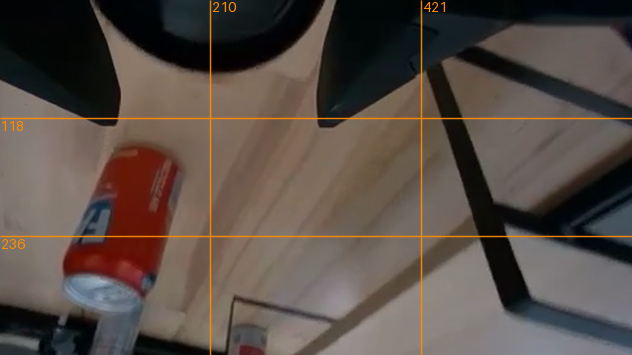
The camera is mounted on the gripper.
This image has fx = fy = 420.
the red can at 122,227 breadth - 6.3 cm
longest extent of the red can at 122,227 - 12.8 cm
